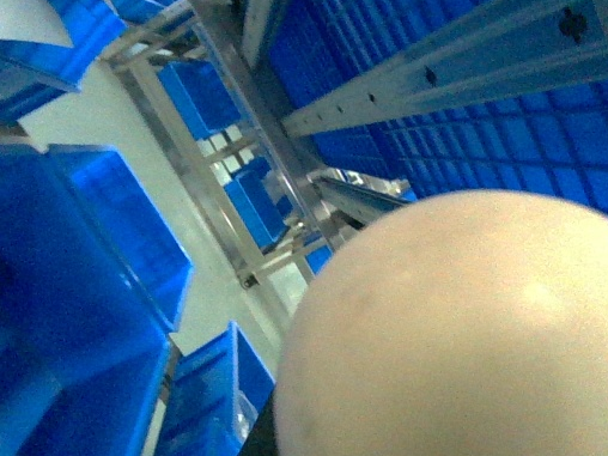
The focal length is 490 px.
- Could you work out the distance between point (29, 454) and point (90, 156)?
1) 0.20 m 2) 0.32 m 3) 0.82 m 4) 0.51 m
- 4
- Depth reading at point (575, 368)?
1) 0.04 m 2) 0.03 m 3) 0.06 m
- 3
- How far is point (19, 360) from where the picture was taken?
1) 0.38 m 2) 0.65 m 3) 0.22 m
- 2
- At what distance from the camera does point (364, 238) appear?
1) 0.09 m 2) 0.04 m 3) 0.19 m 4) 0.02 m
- 1
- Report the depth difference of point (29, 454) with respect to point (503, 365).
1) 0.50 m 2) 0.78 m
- 1
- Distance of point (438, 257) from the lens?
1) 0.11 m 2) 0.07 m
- 2
